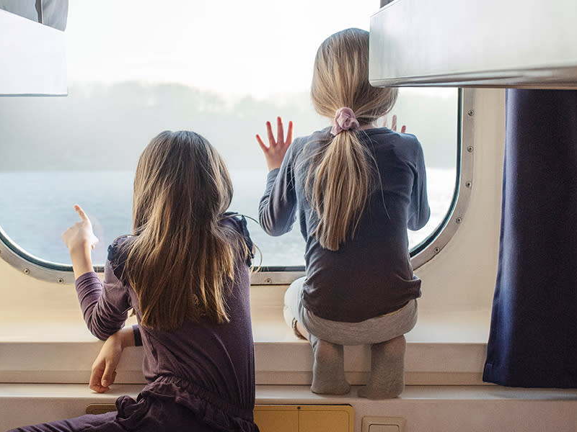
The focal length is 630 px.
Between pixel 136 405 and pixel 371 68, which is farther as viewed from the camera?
pixel 136 405

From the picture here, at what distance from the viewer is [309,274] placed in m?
1.76

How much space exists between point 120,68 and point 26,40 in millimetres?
1726

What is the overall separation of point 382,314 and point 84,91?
1180 mm

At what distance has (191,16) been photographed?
79.7 inches

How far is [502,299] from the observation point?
1824 mm

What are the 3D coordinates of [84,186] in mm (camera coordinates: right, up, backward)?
(-683, 98, -2082)

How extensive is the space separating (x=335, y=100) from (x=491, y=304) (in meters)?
0.92

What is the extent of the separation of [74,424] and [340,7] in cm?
145

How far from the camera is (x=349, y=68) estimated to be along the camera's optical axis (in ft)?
5.67

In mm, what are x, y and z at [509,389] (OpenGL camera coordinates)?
(636, -504, -1897)

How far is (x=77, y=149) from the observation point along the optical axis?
207 cm

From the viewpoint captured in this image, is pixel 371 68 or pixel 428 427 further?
pixel 428 427

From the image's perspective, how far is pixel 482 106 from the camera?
208 centimetres

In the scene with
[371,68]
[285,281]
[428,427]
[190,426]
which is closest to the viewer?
[371,68]

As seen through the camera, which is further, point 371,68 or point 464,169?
point 464,169

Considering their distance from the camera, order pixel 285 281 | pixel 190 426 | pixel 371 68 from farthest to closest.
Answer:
pixel 285 281 → pixel 190 426 → pixel 371 68

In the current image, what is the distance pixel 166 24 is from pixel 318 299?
1.01m

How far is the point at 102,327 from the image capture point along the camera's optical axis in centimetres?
176

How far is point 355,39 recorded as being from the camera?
1740 mm

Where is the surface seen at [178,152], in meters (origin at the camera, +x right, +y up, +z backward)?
(-0.29, 0.17, -1.64)

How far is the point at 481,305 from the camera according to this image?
7.14 feet

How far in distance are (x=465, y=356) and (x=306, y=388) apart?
0.48m
